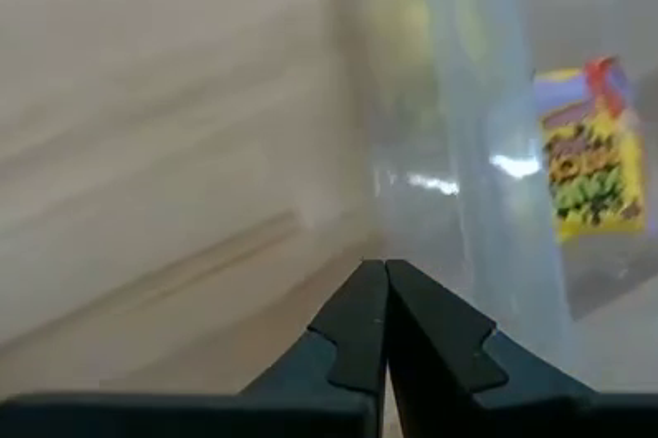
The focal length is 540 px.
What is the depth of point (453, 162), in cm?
24.5
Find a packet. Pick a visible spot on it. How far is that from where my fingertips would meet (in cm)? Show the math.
Where the fingertips would meet: at (390, 286), depth ≈ 11.0 cm
Packet: at (592, 138), depth ≈ 25.0 cm
Ahead = object depth − fingertip depth = 25.0 − 11.0 = 14.0 cm
Right of the fingertips ≈ 10.8 cm
Down from the fingertips ≈ -4.5 cm
Distance = √(ahead² + right² + down²) = √(14.0² + 10.8² + (-4.5)²) = 18.2 cm
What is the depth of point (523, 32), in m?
0.25
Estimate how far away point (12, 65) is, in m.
0.21
